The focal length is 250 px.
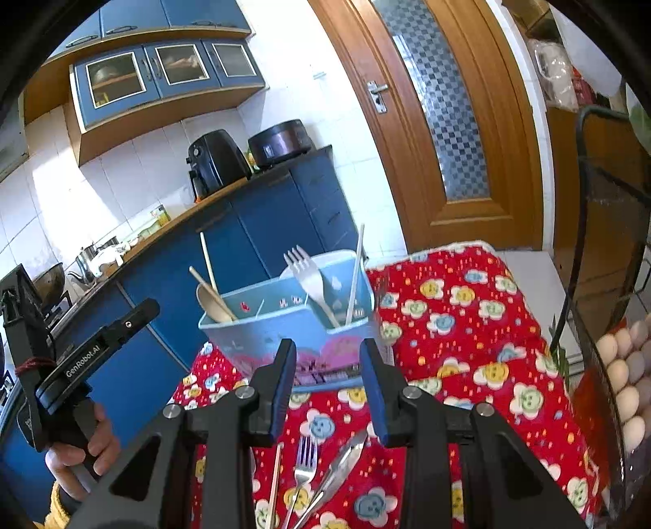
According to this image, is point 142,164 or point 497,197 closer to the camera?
point 142,164

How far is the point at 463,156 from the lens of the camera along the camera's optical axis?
98.6cm

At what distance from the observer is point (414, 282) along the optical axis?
0.388 m

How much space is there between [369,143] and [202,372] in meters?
1.287

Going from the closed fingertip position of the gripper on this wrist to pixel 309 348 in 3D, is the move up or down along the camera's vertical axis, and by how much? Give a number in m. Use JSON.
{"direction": "down", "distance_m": 0.028}

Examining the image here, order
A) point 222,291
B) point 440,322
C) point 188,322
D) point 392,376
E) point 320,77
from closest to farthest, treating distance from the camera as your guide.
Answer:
point 392,376
point 440,322
point 188,322
point 222,291
point 320,77

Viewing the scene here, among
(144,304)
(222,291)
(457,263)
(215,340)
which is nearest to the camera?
(144,304)

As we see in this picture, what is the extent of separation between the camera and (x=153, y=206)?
0.950 m

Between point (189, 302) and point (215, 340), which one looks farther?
point (189, 302)

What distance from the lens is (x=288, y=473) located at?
0.672 ft

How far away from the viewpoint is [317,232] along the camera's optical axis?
3.977 feet

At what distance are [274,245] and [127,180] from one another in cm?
81.8

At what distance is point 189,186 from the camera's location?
1110 millimetres

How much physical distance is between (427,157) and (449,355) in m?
1.141

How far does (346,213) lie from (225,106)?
1.052 m

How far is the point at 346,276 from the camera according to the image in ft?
0.853

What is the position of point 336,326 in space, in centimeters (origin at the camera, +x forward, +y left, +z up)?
(26.0, -1.1, -4.6)

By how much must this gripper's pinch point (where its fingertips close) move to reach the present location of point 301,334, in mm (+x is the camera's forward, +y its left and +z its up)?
(99, 24, -12)

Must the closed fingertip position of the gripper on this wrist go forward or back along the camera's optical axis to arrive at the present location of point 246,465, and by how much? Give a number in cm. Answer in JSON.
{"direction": "back", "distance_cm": 7.7}

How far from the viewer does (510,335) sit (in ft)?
0.771

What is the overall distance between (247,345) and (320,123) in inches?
53.80

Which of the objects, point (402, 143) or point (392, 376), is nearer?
point (392, 376)

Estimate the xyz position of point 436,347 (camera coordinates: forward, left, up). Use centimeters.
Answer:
(28.0, -13.6, -8.0)

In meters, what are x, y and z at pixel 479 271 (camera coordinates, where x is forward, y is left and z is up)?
(0.339, -0.241, 0.018)

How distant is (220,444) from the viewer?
5.4 centimetres

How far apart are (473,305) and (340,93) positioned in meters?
1.284

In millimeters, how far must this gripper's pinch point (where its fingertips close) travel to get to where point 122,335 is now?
166
